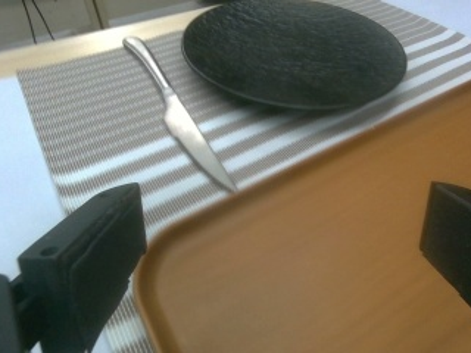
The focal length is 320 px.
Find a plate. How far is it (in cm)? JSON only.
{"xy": [293, 50], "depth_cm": 31.3}
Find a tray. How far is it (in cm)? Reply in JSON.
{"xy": [351, 221], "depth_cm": 19.5}
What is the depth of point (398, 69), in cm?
28.0
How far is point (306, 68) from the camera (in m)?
0.295
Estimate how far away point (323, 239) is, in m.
0.186
